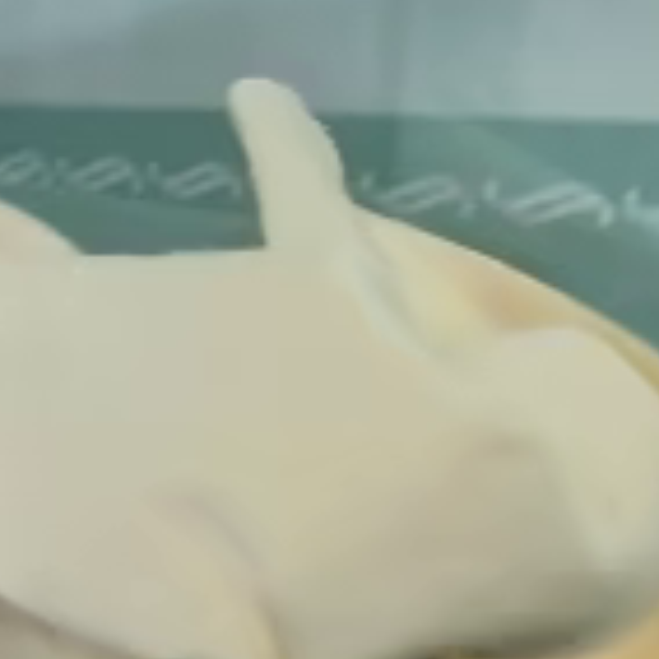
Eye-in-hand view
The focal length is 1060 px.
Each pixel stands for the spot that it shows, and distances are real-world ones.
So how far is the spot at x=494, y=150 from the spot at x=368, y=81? approx. 4.1 cm
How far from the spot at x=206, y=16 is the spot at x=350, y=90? approx. 5.1 cm
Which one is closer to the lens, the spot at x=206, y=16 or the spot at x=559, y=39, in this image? the spot at x=559, y=39
